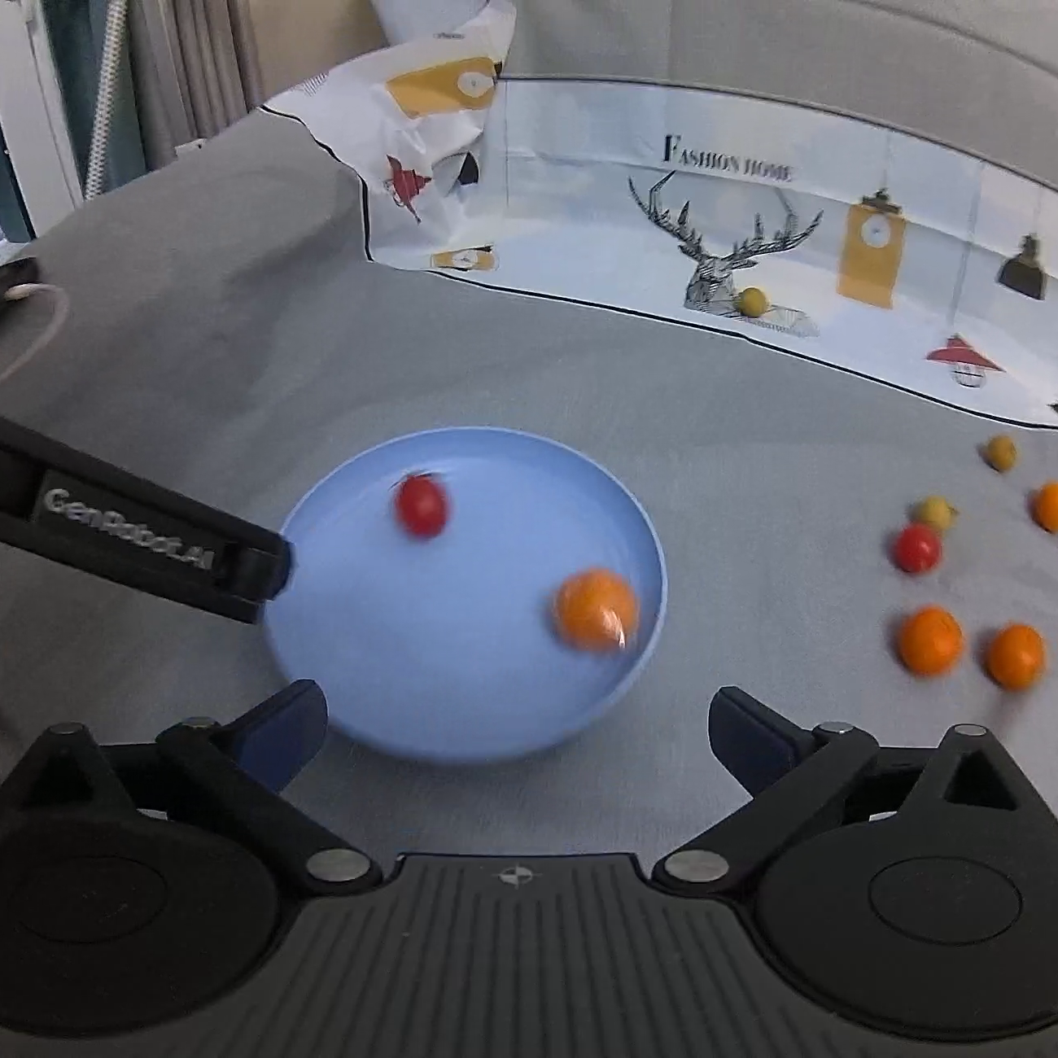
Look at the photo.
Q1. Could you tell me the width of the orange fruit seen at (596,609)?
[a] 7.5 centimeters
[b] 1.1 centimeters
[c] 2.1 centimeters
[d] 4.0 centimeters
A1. d

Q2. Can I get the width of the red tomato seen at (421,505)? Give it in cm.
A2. 2.9 centimeters.

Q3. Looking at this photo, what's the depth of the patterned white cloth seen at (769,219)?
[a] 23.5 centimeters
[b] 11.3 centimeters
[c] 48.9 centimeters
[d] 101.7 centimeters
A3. c

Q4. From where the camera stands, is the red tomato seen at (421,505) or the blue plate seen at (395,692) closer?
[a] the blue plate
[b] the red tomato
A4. a

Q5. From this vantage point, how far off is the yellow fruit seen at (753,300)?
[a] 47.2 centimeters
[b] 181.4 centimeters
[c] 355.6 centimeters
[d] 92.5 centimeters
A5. a

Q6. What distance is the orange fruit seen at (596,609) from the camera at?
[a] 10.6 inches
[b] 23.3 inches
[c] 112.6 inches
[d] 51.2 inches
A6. a

